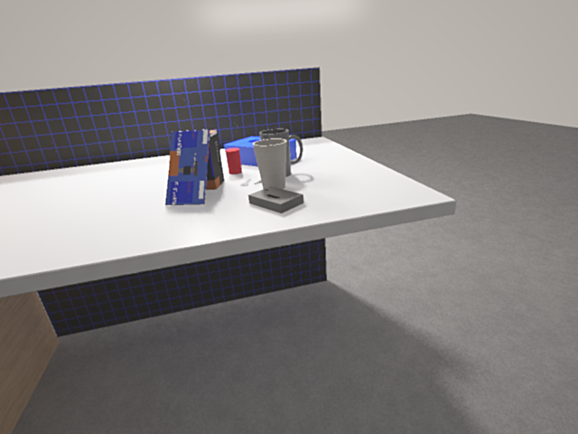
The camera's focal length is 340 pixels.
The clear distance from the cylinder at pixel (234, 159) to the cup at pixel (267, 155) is 14 cm.
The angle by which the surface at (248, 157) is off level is 90 degrees.
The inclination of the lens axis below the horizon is 23 degrees.
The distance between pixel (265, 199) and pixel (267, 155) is 11 cm.
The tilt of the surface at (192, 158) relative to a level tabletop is 53 degrees.
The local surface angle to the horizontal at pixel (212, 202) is 0 degrees.
